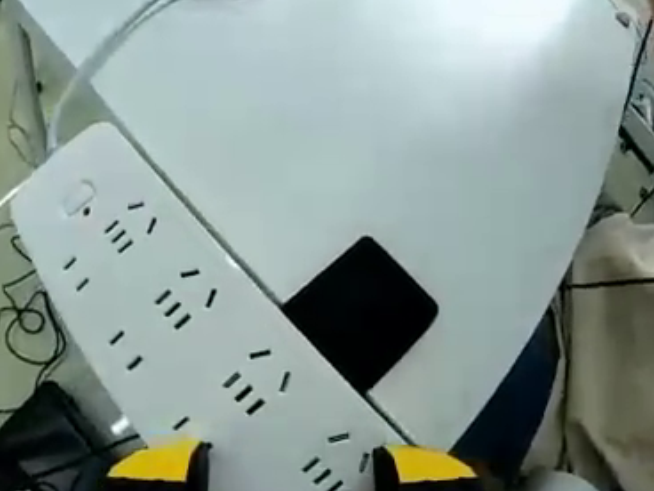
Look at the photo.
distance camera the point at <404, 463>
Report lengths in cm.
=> 8.7 cm
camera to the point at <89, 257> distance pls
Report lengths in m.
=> 0.134 m
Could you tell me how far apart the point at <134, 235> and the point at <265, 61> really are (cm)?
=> 14.9 cm
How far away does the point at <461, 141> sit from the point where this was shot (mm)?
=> 220 mm
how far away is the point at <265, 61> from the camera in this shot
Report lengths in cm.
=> 22.3 cm
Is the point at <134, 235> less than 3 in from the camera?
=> nope
